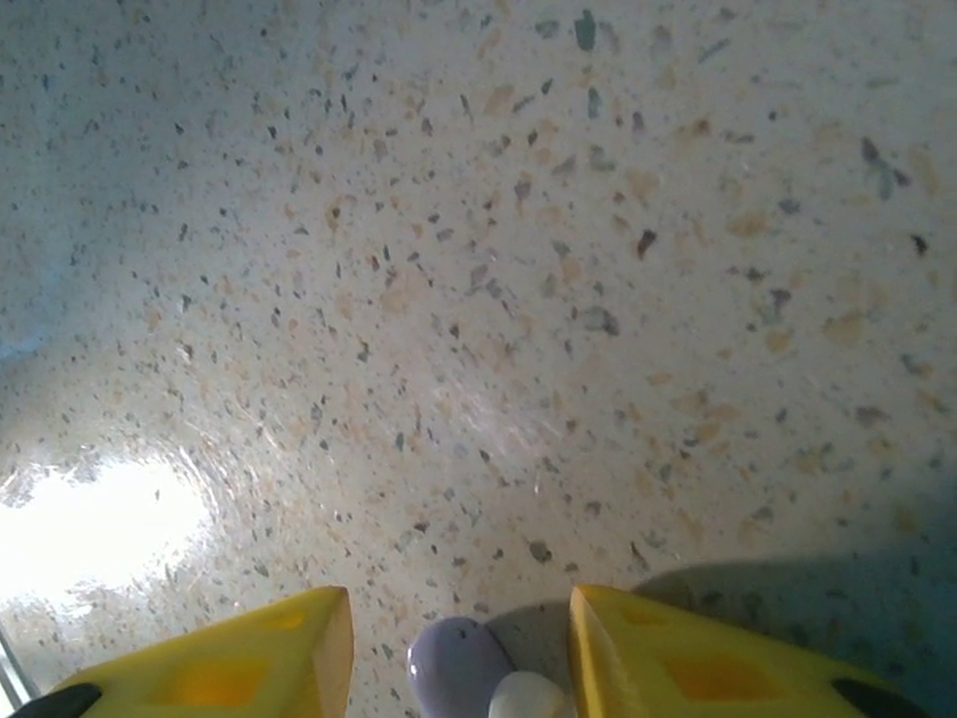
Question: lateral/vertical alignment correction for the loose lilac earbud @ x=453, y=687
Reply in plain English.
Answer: Shift it 0.0 inches left and 0.5 inches down.

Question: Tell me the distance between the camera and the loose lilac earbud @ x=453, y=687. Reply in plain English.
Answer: Roughly 3.8 inches.

